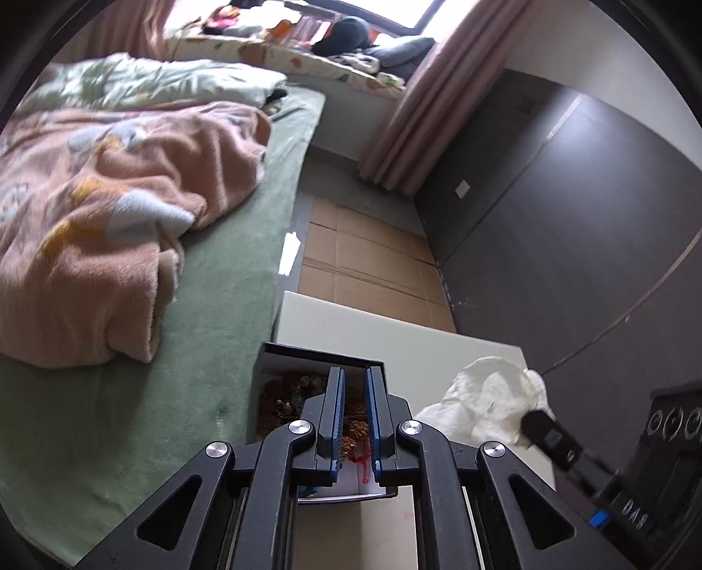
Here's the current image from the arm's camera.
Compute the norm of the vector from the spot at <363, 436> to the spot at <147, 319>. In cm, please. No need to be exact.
20 cm
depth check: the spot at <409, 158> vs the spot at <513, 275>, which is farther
The spot at <409, 158>
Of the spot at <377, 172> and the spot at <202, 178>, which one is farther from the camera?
The spot at <377, 172>
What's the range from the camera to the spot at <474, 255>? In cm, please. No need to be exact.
110 cm
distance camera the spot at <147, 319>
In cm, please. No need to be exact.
17 cm
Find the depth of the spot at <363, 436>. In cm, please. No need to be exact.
20 cm
